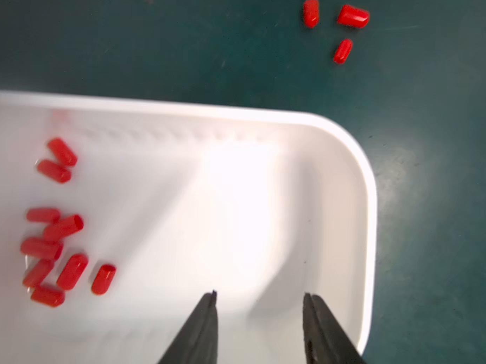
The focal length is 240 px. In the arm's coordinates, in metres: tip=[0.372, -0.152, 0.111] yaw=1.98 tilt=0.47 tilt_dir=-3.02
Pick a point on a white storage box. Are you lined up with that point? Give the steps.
White storage box: at (228, 200)
Going straight down, the gripper lands at: (247, 240)
Gap right in the image ≈ -0.016 m
Gap up in the image ≈ 0.031 m
Image right, in the arm's axes = (cos(yaw), sin(yaw)) = (cos(1.98), sin(1.98)) = (-0.398, 0.917)
Image up, in the arm's axes = (-sin(yaw), cos(yaw)) = (-0.917, -0.398)
Move = gap right * image right + gap up * image up = -0.016 * (-0.398, 0.917) + 0.031 * (-0.917, -0.398) = (-0.022, -0.027) m
New position = tip + move = (0.372, -0.152) + (-0.022, -0.027) = (0.350, -0.179) m
Distance to move = sqrt((-0.022)^2 + (-0.027)^2) = 0.035 m
Lined up (within 0.02 m)? 0.035 >= 0.02, so no
